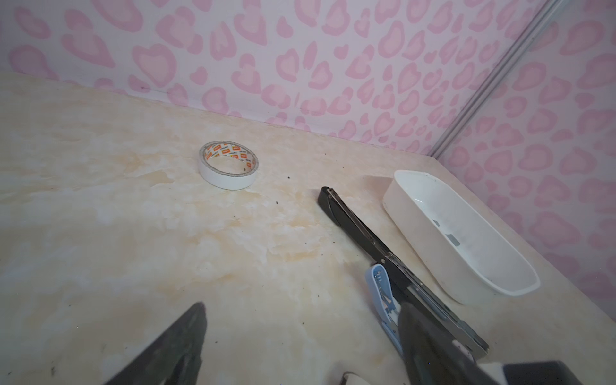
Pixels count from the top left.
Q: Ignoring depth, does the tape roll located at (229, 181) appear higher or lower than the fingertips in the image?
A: The tape roll located at (229, 181) is higher in the image.
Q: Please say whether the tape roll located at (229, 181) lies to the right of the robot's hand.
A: Nope.
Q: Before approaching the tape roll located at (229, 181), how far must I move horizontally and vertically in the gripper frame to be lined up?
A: You'd move 100 mm left and 42 mm down.
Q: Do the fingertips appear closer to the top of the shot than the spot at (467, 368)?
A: Yep.
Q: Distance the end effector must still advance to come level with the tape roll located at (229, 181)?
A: The tape roll located at (229, 181): 231 mm.
